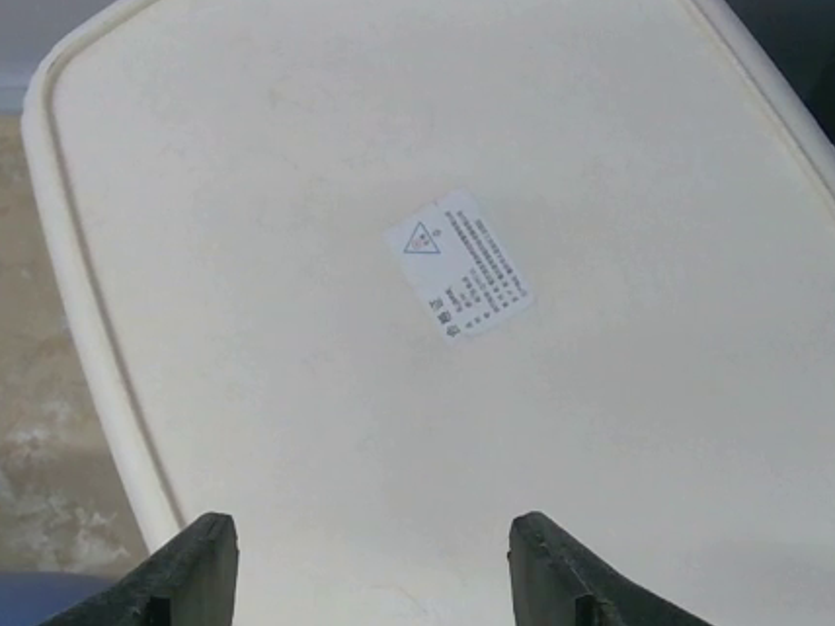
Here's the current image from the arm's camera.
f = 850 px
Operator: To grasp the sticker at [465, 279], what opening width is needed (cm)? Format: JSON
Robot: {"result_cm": 3.1}
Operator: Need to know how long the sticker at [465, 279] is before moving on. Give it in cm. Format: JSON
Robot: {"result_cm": 4.7}
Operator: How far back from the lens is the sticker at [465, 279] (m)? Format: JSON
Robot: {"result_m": 0.269}
